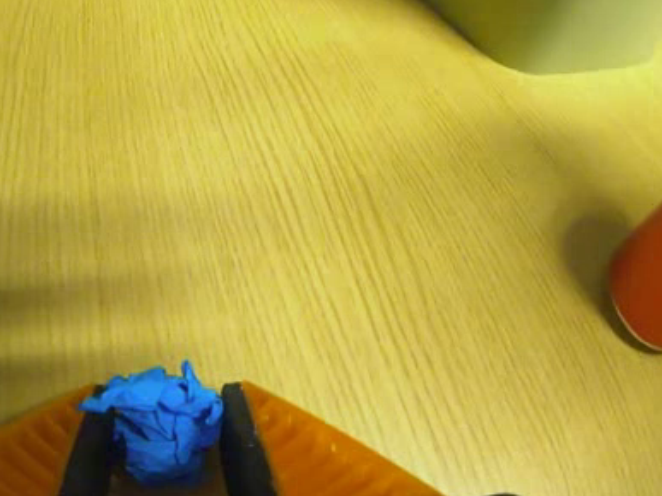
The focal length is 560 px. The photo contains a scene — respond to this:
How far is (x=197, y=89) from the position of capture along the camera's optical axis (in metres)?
0.233

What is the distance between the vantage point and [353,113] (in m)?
0.246

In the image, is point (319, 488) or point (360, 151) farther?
point (360, 151)

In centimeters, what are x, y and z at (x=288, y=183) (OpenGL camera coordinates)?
(-1.7, 2.8, -21.2)

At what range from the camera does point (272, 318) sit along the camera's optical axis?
0.177 m

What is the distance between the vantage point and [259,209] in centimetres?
20.1

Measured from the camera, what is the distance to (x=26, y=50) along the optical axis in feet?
0.738

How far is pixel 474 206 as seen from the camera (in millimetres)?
228

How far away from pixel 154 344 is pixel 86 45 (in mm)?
181

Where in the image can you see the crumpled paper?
(154, 423)

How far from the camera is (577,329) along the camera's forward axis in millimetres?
204

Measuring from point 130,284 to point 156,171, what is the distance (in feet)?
0.185

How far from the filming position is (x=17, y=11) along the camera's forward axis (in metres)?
0.245

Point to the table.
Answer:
(23, 103)

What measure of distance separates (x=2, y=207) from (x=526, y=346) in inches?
7.96

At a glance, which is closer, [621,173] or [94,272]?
[94,272]

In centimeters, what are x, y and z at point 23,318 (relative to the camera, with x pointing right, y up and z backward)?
(-9.5, -2.9, -15.3)

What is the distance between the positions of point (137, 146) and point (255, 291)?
85 millimetres

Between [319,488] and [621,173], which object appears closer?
[319,488]
